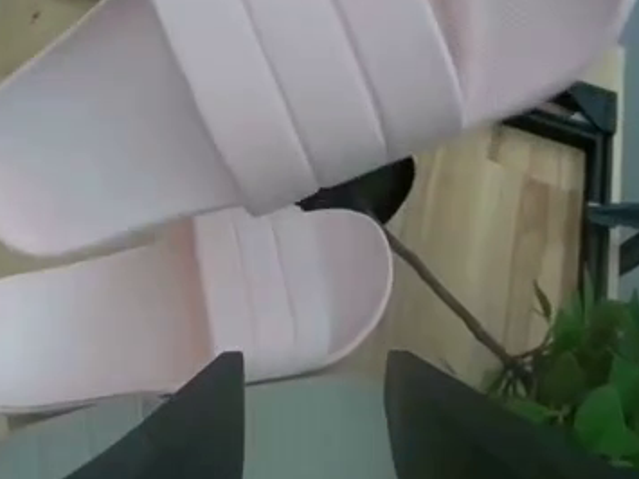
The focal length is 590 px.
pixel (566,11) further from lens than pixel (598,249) no
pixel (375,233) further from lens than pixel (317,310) yes
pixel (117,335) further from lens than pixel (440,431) yes
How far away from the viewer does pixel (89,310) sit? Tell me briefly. I'd say 12.0 inches.
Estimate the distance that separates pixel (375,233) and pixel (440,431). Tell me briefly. Around 11.2 inches.
